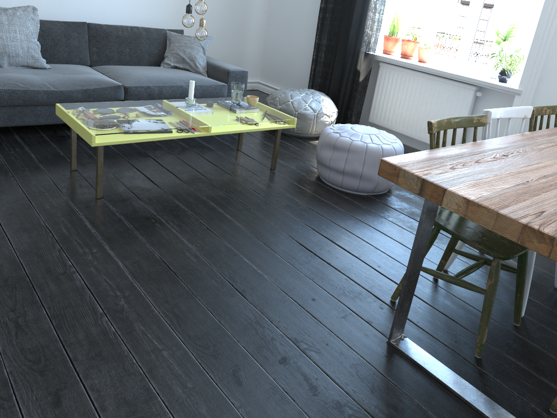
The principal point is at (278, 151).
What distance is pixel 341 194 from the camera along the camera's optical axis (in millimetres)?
3185

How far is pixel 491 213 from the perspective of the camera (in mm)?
1379

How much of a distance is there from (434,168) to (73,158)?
2178mm

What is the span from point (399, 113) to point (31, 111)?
10.1 ft

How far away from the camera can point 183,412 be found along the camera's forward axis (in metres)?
1.42

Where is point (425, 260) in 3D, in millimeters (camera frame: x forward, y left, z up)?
(2499, -765, -566)

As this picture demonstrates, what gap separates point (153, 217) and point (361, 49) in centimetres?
284

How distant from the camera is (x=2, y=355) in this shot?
153cm

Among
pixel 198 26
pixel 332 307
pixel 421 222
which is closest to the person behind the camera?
pixel 421 222

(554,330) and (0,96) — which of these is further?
(0,96)

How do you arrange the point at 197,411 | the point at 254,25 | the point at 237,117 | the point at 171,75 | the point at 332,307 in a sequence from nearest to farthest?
the point at 197,411
the point at 332,307
the point at 171,75
the point at 254,25
the point at 237,117

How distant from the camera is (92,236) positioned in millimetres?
2261

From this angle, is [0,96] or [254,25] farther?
[254,25]

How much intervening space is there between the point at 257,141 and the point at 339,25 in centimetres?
158

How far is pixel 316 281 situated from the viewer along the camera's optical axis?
2.18 meters

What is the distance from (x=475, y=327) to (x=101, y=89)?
114 inches

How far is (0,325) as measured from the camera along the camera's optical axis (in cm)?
164

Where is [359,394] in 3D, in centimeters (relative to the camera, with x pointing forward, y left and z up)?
(158, -27, -80)

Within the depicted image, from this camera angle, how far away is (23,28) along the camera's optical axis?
3593 mm

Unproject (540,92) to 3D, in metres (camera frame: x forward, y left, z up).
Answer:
(3.51, -1.92, 0.44)

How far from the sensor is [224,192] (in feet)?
9.69

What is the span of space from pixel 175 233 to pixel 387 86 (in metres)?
2.86

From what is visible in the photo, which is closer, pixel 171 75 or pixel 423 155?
pixel 423 155
